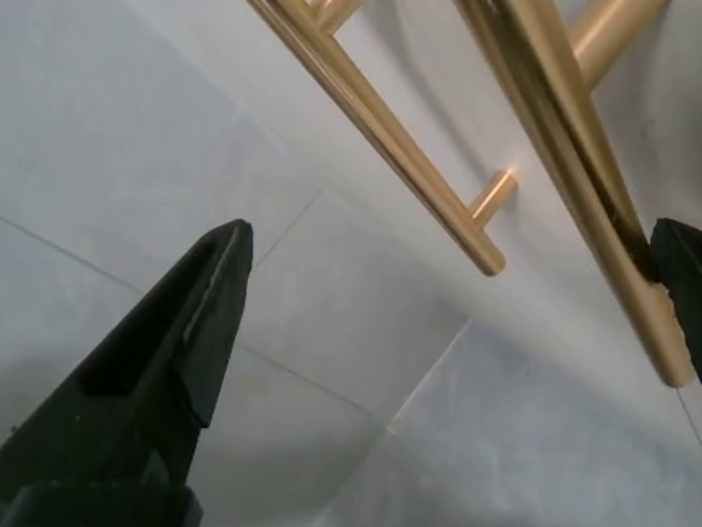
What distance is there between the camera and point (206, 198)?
55.7cm

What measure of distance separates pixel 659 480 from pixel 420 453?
13.60 inches

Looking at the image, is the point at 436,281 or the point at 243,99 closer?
the point at 243,99

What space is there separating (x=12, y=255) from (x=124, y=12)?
0.23 metres

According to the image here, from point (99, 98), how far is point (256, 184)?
165 millimetres

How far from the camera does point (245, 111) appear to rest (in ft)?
1.76

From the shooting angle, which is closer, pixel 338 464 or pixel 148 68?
pixel 148 68

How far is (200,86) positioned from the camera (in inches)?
19.97

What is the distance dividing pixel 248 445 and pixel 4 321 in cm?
33.9

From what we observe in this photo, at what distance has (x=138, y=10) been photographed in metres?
0.45

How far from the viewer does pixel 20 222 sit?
1.591ft

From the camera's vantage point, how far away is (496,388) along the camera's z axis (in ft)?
2.64

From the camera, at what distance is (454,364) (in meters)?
0.87

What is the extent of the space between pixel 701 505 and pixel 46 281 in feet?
2.38

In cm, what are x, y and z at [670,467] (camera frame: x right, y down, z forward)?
(38.9, 25.0, 61.2)

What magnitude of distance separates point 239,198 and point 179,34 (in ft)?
0.57

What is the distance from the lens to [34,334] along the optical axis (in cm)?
53.4

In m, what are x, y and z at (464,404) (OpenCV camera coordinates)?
(0.179, 0.221, 0.826)

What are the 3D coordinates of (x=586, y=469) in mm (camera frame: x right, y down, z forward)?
(307, 270, 670)

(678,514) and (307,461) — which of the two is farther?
(307,461)

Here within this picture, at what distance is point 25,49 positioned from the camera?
0.42 meters
